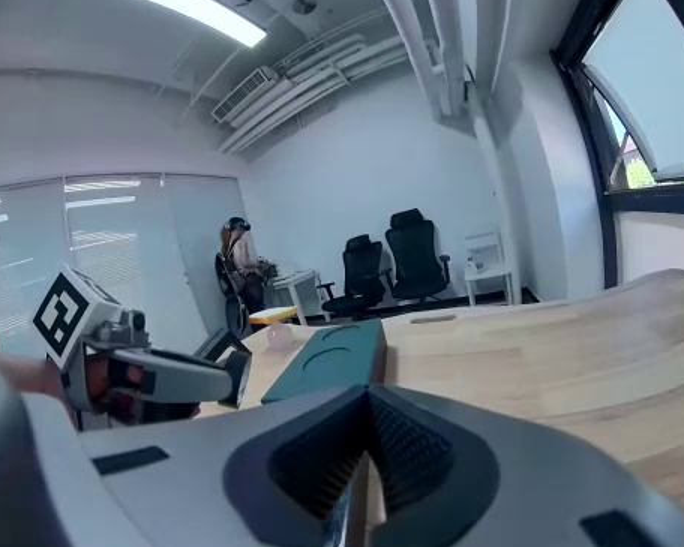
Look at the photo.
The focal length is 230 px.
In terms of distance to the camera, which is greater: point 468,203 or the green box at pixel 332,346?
point 468,203
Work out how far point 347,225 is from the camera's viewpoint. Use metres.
2.711
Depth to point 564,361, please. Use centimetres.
22.2
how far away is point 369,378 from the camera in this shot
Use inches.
10.7
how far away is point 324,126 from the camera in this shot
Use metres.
2.597
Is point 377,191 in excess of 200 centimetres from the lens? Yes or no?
yes
